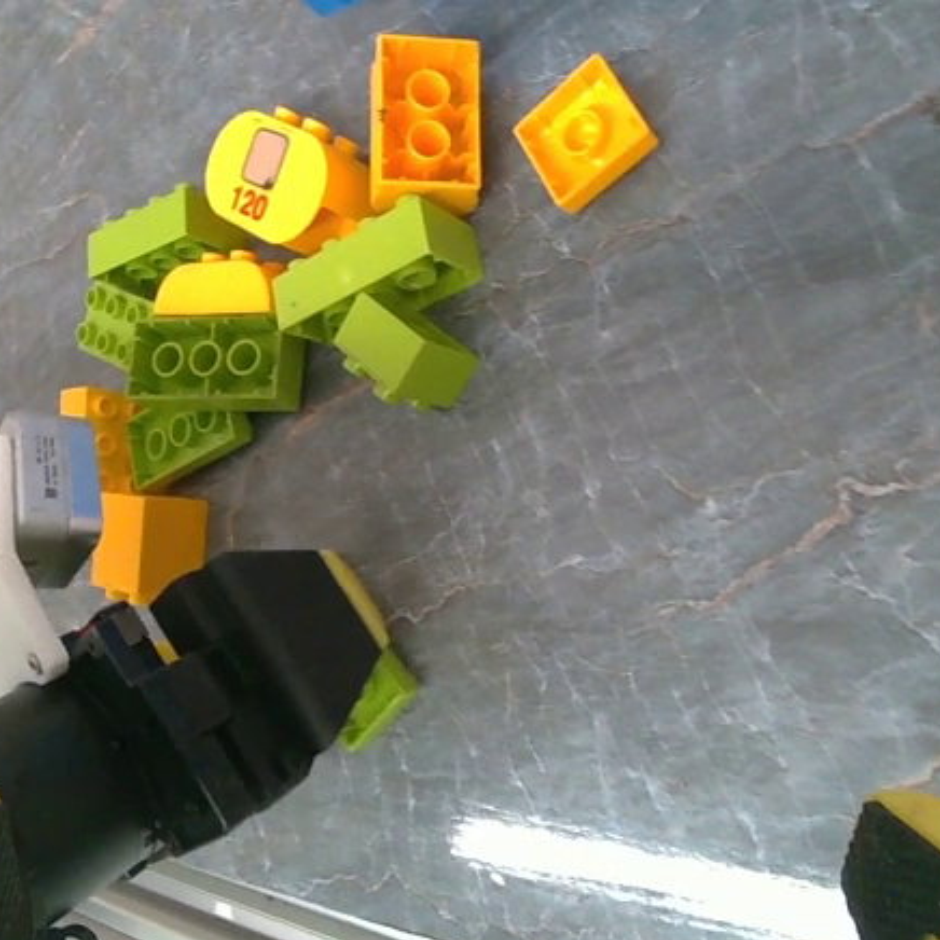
Q1. Hey, the place where the orange lego at [585, 134] is: how would the green lego at [412, 257] have to move to get there, in the camera's left/right, up/down and forward/back? (Unit: inches)
A1. right 2.0 inches, up 1.3 inches, back 0.3 inches

Q2. Quick one: the olive-green lego at [208, 361] narrower than 0.6 inches? Answer yes or no.
A2. no

Q3. Which way across the photo must the green lego at [412, 257] be dragged so that it reaches the olive-green lego at [208, 361]? Answer right or left.
A3. left

